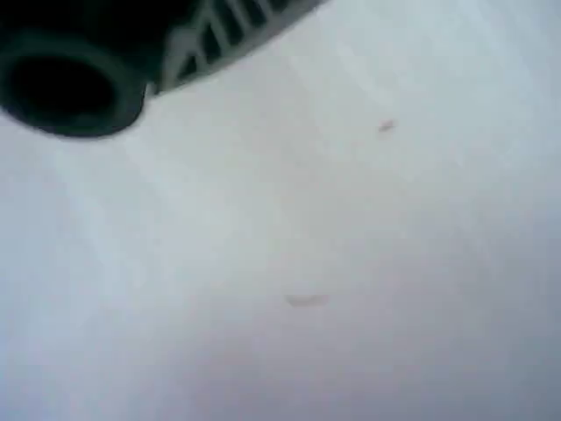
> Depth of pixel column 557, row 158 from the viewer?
19.4 centimeters.
